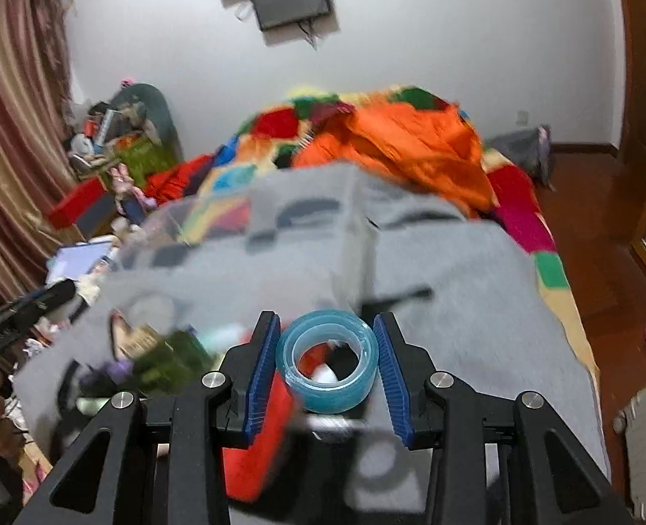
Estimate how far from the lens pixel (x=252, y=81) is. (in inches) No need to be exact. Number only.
61
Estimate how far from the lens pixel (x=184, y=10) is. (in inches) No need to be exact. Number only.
48
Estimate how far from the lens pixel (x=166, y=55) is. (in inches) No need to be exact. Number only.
56
